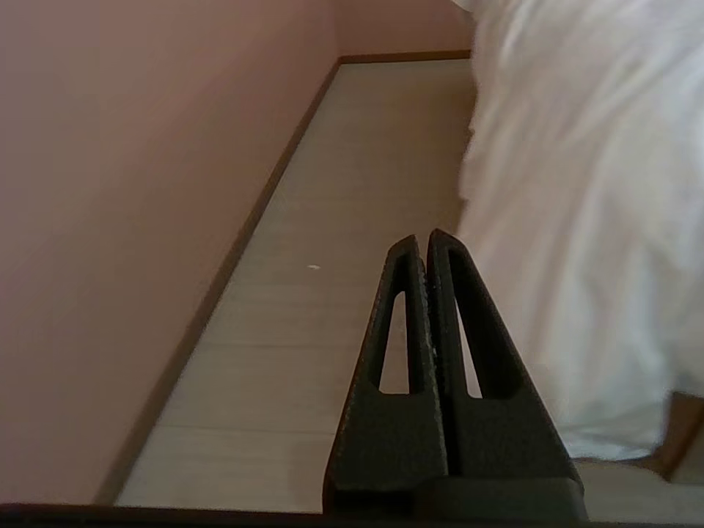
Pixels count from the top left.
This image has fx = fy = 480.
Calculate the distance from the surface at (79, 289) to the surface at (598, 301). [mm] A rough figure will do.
695 millimetres

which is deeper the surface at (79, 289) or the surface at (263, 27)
The surface at (263, 27)

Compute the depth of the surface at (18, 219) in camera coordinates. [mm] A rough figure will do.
631 millimetres

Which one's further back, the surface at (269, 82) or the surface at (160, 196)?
The surface at (269, 82)

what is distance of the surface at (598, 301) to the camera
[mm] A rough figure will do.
366 millimetres

